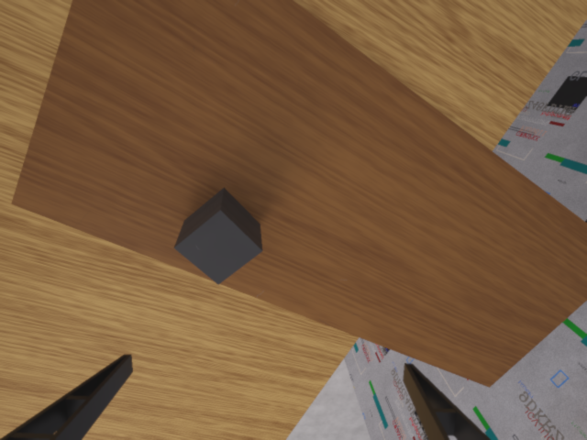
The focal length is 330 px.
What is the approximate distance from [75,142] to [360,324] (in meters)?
0.281

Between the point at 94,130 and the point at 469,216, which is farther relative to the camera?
the point at 469,216

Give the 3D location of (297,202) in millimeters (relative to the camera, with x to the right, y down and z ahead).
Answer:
(3, -14, 254)

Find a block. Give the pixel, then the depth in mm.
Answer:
(220, 236), 213 mm

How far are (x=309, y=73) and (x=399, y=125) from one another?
0.248 ft

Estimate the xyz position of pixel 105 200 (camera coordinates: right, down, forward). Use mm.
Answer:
(-134, -14, 233)

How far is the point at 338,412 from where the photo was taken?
4.696 ft

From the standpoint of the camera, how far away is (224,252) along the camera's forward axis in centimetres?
21.8

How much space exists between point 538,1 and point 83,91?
299 millimetres

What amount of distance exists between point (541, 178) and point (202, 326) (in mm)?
615

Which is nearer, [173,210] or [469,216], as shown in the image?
[173,210]

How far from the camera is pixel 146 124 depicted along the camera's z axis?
21.5cm

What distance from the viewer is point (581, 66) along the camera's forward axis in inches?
22.91

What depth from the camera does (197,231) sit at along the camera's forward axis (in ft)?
0.685

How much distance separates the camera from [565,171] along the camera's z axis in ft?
1.778

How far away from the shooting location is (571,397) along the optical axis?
0.431 meters

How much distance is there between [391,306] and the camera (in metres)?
0.316

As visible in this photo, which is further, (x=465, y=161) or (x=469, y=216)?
(x=469, y=216)
